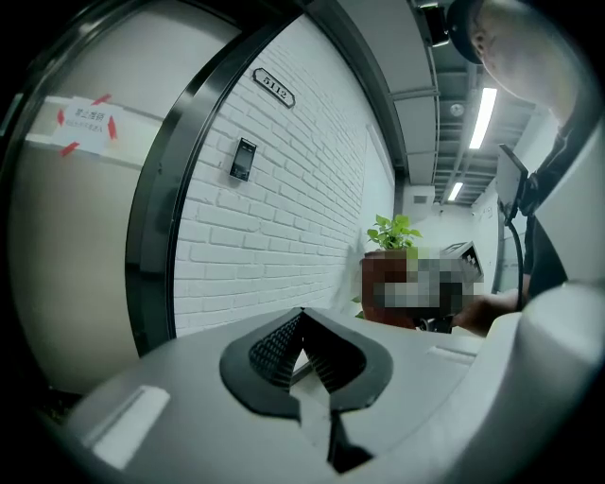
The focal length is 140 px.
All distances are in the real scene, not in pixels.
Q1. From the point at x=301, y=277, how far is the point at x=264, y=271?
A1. Approx. 10.7 inches

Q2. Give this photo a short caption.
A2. Indoor hallway with a brick wall

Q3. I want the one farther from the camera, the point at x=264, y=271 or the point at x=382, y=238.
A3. The point at x=382, y=238

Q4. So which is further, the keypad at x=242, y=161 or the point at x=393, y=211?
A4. The point at x=393, y=211

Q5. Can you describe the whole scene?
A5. This is a wide-angle view of an indoor corridor with a white brick wall, a closed door on the left and a leafy green plant further along. A person in dark clothing is partly visible on the right, and a black gripper sits in the foreground. Part of the image near the plant is pixelated.

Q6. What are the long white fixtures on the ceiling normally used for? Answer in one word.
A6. Lighting

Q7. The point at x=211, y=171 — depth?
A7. Approx. 15.8 inches

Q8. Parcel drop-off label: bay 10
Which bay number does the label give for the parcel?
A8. The label says the parcel goes to bay 10.

